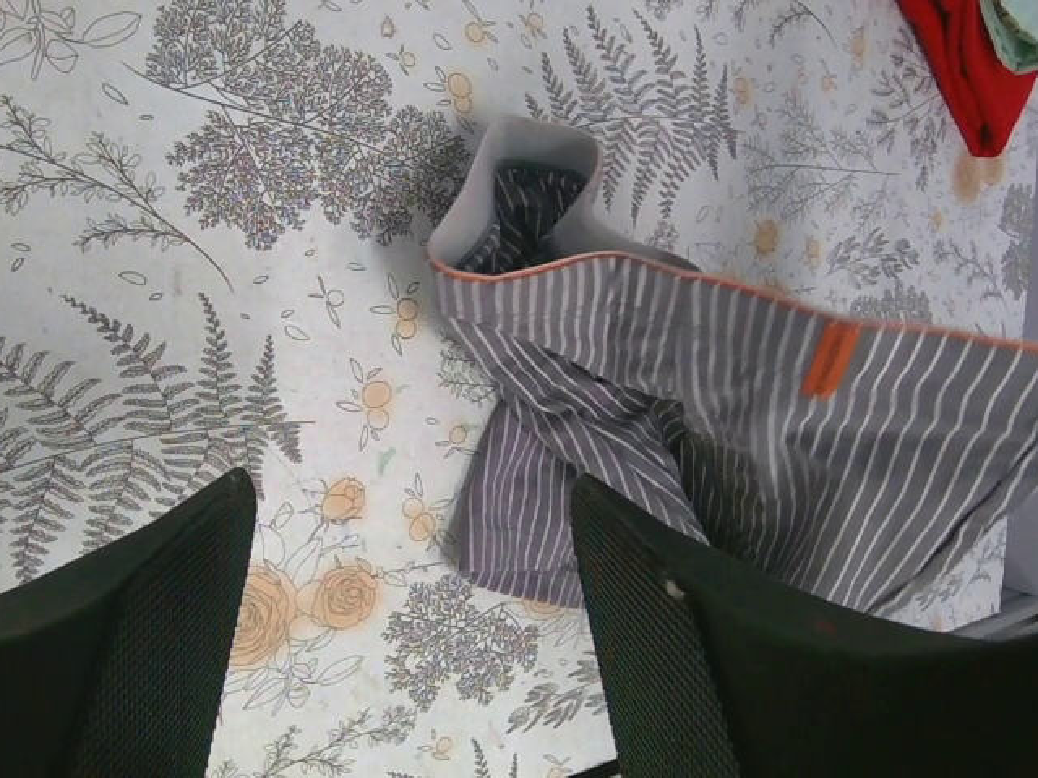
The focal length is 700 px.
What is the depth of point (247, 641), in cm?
26.2
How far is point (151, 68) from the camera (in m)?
0.230
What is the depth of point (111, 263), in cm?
22.9
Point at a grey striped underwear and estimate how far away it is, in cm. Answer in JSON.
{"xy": [829, 441], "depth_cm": 23.9}
